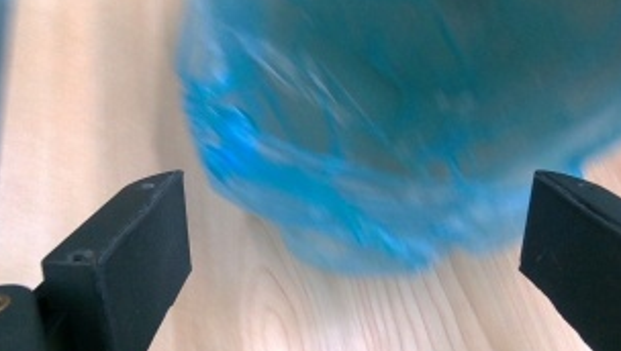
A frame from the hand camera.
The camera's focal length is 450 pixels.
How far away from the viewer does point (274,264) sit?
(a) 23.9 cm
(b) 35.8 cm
(a)
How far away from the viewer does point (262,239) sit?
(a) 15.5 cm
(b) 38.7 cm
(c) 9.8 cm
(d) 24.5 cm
(d)
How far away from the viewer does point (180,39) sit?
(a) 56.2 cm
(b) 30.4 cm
(b)
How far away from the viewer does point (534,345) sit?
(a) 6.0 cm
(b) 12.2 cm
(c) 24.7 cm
(c)
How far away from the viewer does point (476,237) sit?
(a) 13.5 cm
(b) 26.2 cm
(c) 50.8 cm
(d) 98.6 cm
(b)
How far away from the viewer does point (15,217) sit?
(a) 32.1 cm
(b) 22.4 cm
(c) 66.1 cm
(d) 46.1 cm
(b)
